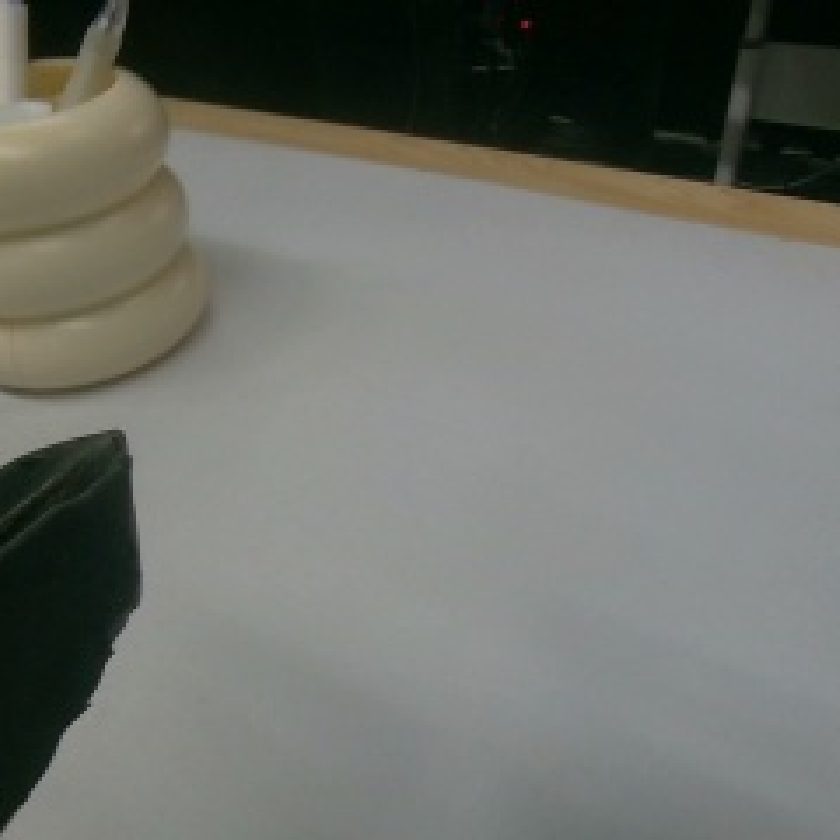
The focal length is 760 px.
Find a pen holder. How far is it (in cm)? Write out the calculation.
Location: (36, 204)
Edges: (6, 128), (70, 386)
Apparent span = √((70 − 6)² + (386 − 128)²) = 266 px
Physical span ≈ 9.1 cm
Distance from the camera = focal length × physical span / apparent span = 760 × 9.1 / 266 = 26.0 cm
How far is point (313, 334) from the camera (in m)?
0.32
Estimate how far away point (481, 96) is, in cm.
178.7
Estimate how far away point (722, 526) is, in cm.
22.6
